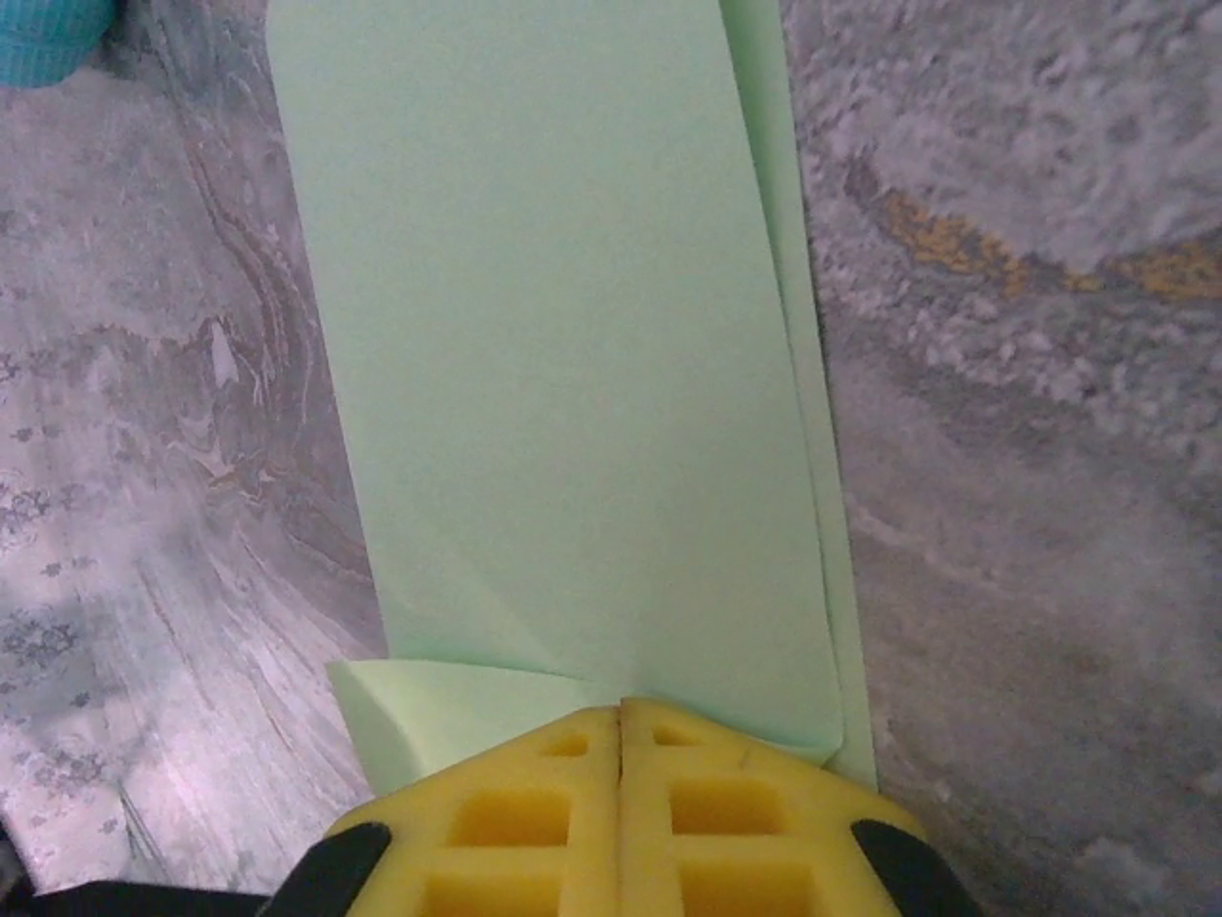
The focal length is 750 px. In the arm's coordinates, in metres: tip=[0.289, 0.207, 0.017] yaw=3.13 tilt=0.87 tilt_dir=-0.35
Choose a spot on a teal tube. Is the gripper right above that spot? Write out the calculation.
Teal tube: at (46, 39)
Spot straight below the gripper: (644, 730)
Offset right in the picture ≈ -0.204 m
Offset up in the picture ≈ 0.132 m
Picture right, in the arm's axes = (cos(yaw), sin(yaw)) = (cos(3.13), sin(3.13)) = (-1.000, 0.012)
Picture up, in the arm's axes = (-sin(yaw), cos(yaw)) = (-0.012, -1.000)
Move = offset right × picture right + offset up × picture up = -0.204 × (-1.000, 0.012) + 0.132 × (-0.012, -1.000) = (0.202, -0.134) m
Target = tip + move = (0.289, 0.207) + (0.202, -0.134) = (0.491, 0.073) m
Distance to move = √(0.202² + (-0.134)²) = 0.242 m
Lined up (within 0.02 m)? 0.242 ≥ 0.02, so no
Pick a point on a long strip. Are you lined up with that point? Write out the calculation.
Long strip: at (554, 363)
Spot straight below the gripper: (644, 730)
Offset right in the picture ≈ -0.011 m
Offset up in the picture ≈ 0.047 m
Picture right, in the arm's axes = (cos(yaw), sin(yaw)) = (cos(3.13), sin(3.13)) = (-1.000, 0.012)
Picture up, in the arm's axes = (-sin(yaw), cos(yaw)) = (-0.012, -1.000)
Move = offset right × picture right + offset up × picture up = -0.011 × (-1.000, 0.012) + 0.047 × (-0.012, -1.000) = (0.010, -0.047) m
Target = tip + move = (0.289, 0.207) + (0.010, -0.047) = (0.299, 0.160) m
Distance to move = √(0.010² + (-0.047)²) = 0.048 m
Lined up (within 0.02 m)? 0.048 ≥ 0.02, so no
